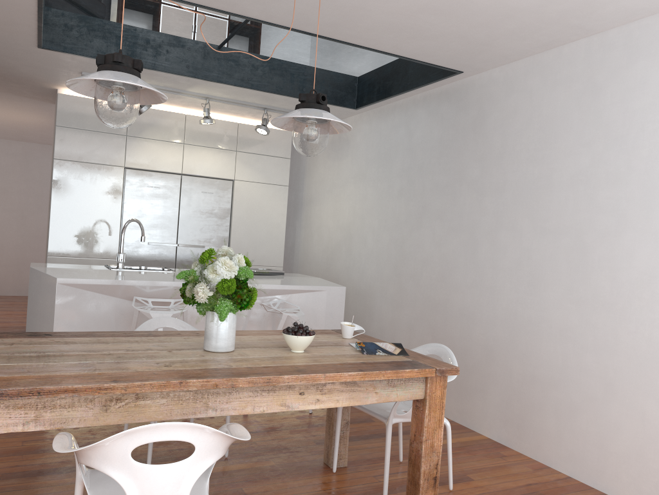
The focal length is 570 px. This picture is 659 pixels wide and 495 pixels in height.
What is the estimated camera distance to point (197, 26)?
4.40 metres

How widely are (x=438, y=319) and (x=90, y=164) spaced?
3.60m

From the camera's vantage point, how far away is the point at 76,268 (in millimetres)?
4188

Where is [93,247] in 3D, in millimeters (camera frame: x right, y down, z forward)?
(-2292, 3, 5545)

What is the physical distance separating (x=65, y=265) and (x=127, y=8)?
1965 millimetres

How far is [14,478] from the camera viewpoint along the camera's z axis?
271 centimetres

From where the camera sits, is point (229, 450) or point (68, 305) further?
point (68, 305)

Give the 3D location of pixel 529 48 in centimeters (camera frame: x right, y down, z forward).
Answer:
(124, -123, 353)

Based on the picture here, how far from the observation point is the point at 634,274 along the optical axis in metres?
2.95

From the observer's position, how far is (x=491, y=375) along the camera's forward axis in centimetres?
381

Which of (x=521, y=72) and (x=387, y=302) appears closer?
(x=521, y=72)

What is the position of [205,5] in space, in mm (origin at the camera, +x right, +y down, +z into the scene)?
(-699, -1364, 3222)

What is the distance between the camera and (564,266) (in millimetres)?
3339

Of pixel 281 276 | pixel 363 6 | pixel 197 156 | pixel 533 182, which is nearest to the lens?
pixel 363 6

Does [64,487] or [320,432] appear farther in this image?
[320,432]

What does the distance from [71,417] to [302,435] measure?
6.66 feet

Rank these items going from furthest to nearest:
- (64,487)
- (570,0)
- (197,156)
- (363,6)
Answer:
(197,156) > (363,6) > (570,0) > (64,487)

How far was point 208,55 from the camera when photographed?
4756 mm

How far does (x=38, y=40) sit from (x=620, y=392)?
4.34m

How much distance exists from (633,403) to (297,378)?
74.5 inches

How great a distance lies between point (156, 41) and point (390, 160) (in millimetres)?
2175

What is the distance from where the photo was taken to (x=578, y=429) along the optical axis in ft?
10.5

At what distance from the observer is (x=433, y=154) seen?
452 cm
